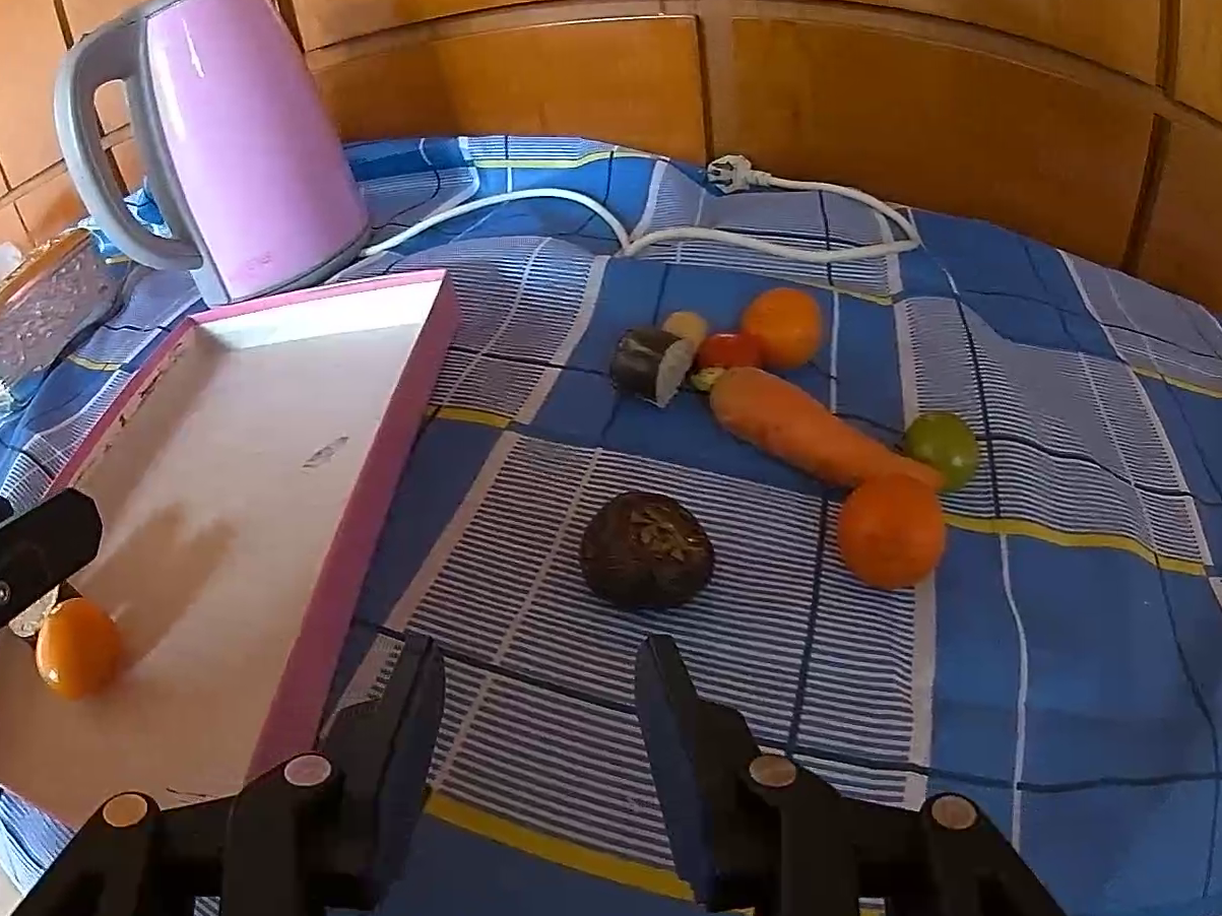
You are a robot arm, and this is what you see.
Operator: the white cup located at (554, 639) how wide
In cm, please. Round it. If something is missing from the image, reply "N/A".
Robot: N/A
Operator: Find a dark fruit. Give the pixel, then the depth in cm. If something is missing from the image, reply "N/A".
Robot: (647, 549), 19 cm
